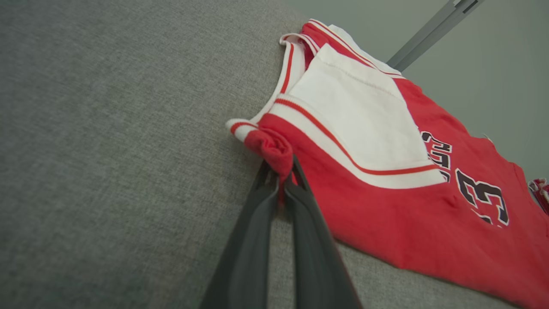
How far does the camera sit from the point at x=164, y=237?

Roughly 8.3 cm from the viewpoint.

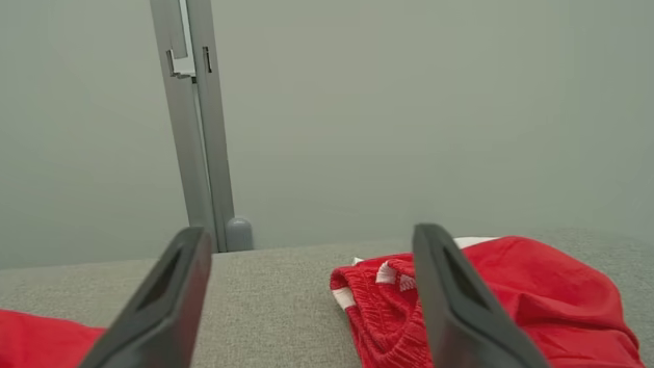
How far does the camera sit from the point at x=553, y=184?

Roughly 71.6 cm from the viewpoint.

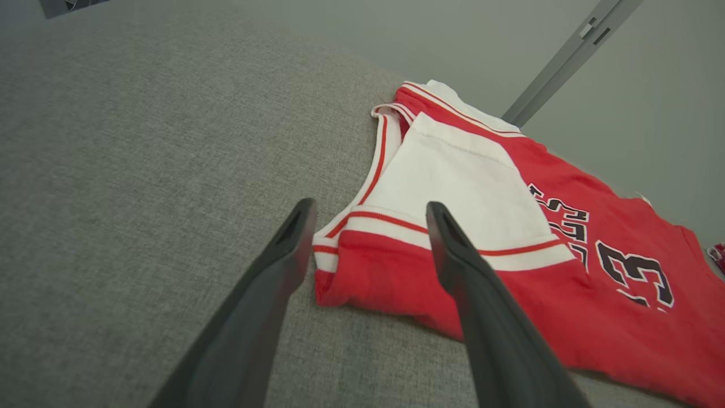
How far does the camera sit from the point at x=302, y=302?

Roughly 12.0 cm from the viewpoint.

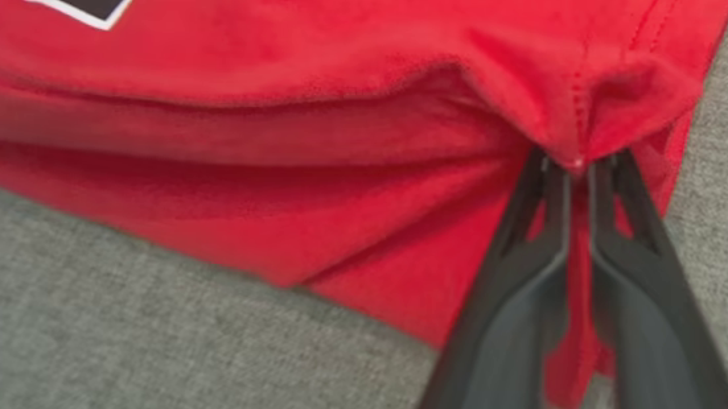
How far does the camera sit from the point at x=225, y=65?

Roughly 14.8 cm from the viewpoint.

